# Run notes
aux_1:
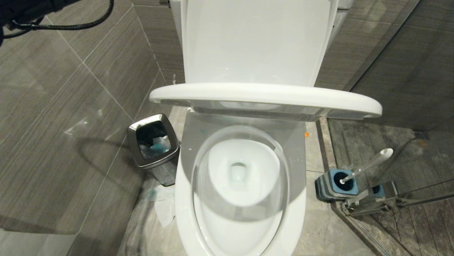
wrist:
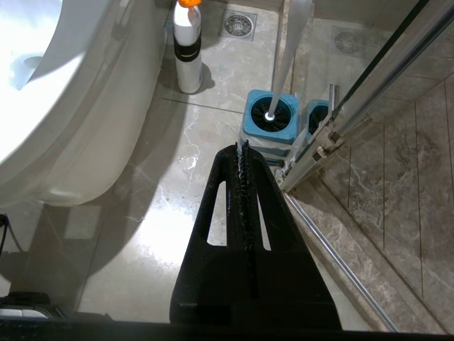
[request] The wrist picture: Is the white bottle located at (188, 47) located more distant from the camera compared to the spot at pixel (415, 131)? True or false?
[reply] False
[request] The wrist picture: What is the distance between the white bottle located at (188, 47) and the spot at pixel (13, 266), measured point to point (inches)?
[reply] 22.7 in
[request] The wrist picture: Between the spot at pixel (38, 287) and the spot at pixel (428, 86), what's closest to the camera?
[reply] The spot at pixel (38, 287)
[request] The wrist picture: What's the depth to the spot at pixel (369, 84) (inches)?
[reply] 12.5 in
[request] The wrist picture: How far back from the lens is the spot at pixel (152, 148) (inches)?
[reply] 27.8 in
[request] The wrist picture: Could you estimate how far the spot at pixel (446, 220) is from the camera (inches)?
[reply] 26.7 in
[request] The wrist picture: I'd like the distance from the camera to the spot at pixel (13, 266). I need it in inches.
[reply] 23.3 in
